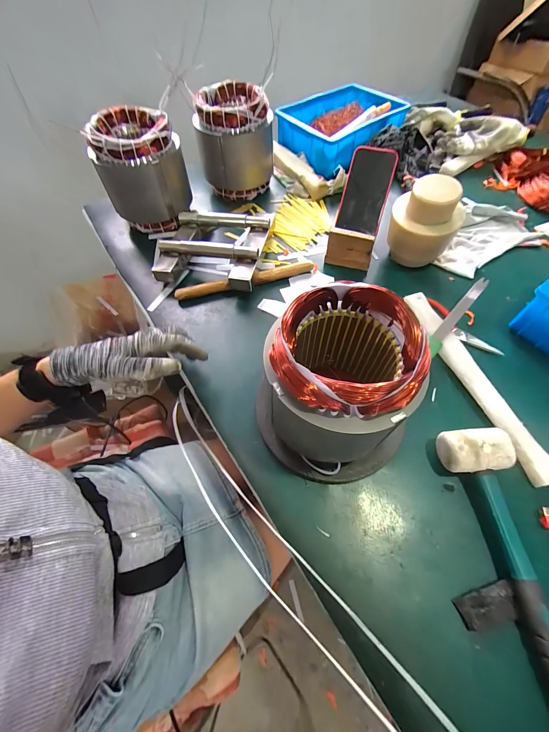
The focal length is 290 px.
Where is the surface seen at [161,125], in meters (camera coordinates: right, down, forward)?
(-0.193, -0.409, 0.497)

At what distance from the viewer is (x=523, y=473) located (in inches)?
13.88

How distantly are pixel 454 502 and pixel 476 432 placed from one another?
0.088m

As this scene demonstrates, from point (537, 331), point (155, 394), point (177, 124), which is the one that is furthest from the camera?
point (155, 394)

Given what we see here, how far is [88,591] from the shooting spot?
244 millimetres

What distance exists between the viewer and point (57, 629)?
20.8 centimetres

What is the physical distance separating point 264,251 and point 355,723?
1.178 m

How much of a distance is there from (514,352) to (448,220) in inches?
9.20

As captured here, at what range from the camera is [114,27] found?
2.485 feet

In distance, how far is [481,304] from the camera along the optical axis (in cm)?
49.8

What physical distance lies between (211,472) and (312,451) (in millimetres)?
259

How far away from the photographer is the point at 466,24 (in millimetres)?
1270

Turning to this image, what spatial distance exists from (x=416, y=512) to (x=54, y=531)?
0.367 m

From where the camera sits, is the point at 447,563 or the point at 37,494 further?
the point at 447,563

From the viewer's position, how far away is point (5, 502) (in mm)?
218

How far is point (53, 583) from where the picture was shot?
218 mm

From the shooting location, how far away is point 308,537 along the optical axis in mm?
332

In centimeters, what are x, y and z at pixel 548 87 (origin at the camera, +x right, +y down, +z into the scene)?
(114.1, -116.4, 122.0)

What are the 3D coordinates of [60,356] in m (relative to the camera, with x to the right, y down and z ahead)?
(-0.239, -0.010, 0.327)

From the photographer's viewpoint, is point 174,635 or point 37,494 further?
point 174,635

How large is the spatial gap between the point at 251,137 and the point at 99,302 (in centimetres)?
77.7

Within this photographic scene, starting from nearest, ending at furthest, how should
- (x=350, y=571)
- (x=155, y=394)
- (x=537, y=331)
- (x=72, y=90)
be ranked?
1. (x=350, y=571)
2. (x=537, y=331)
3. (x=155, y=394)
4. (x=72, y=90)

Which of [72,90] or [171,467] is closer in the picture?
[171,467]
